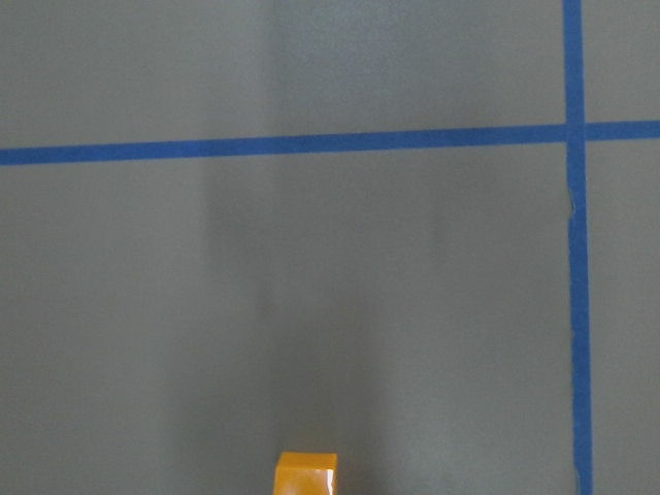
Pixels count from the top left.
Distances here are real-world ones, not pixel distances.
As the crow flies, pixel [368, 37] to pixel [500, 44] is 3 inches.
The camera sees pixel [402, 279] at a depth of 11 inches.
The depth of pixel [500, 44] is 10 inches.
